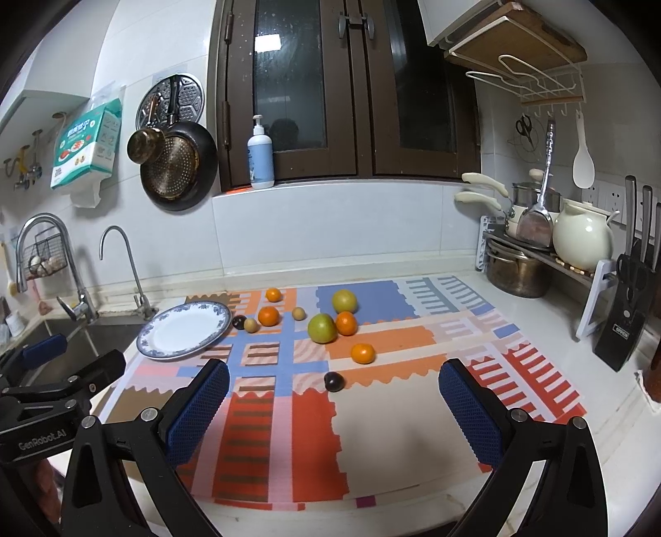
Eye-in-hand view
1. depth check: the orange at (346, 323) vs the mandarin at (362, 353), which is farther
the orange
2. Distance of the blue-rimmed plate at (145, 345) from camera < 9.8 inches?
no
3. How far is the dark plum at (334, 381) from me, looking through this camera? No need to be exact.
12 inches
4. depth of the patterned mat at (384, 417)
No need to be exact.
11 inches
